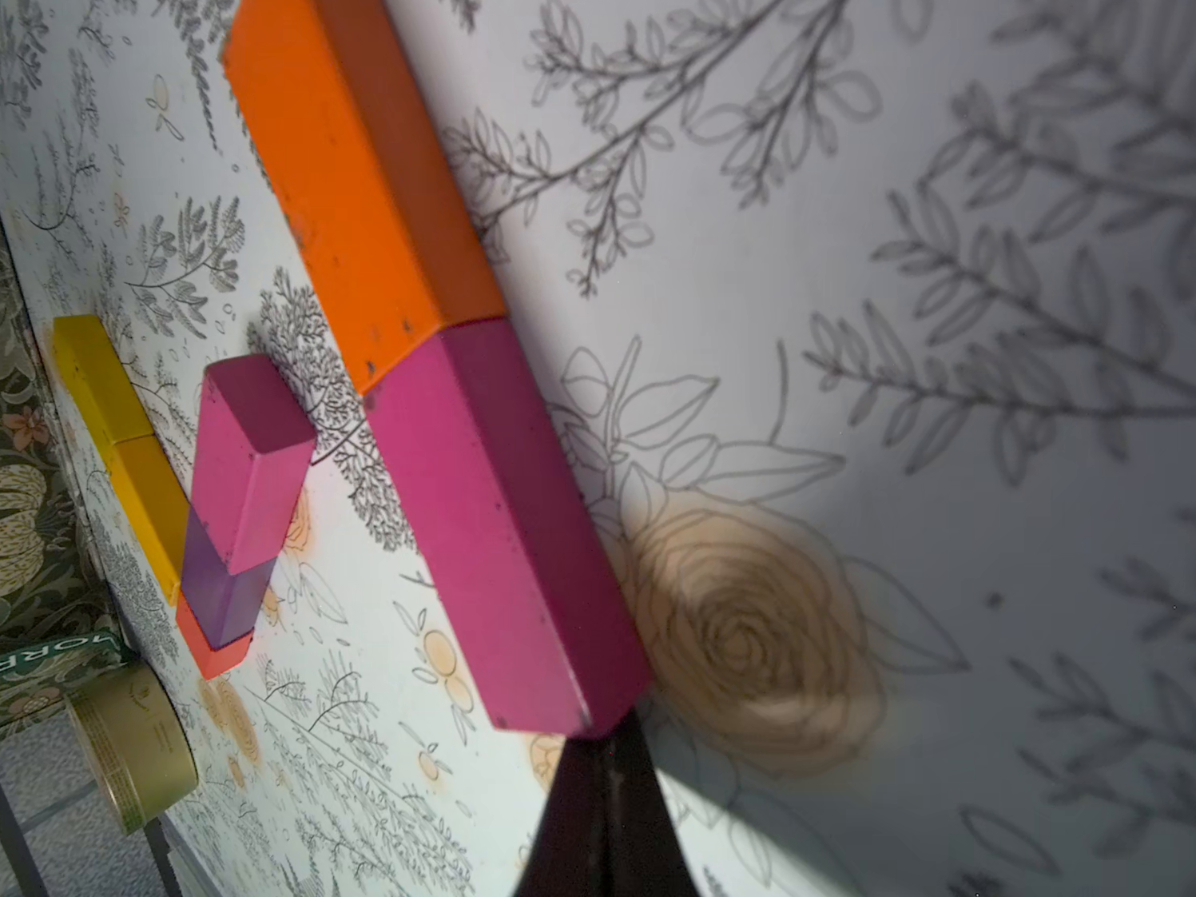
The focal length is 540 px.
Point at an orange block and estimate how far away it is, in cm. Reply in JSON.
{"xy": [327, 90], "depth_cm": 7.8}
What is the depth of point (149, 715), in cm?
34.1
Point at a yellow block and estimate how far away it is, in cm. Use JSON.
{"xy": [92, 370], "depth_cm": 21.6}
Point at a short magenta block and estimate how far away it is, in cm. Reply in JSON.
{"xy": [491, 504], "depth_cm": 7.8}
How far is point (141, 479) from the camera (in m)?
0.208
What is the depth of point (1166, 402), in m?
0.045
